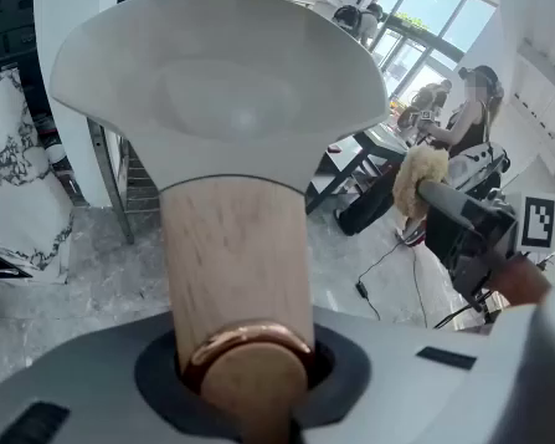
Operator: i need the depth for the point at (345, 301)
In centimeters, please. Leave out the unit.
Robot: 135.2
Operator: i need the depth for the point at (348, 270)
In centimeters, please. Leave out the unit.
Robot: 151.1
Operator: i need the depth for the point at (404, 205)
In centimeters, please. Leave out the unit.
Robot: 23.1
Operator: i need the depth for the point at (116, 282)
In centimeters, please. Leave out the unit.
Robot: 69.8
